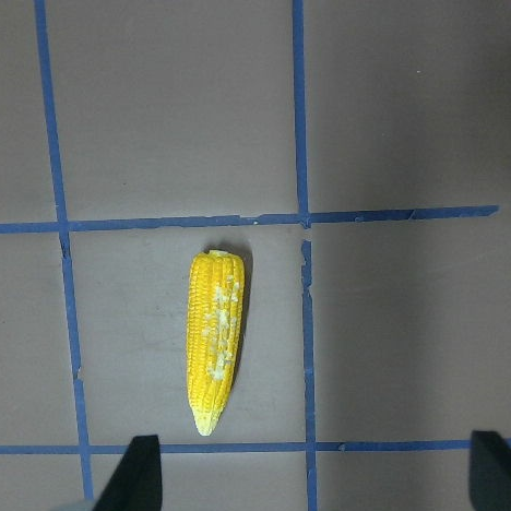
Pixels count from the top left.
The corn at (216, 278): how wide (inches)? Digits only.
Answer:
1.8
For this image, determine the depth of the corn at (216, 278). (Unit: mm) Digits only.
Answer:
455
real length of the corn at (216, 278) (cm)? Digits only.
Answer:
18.4
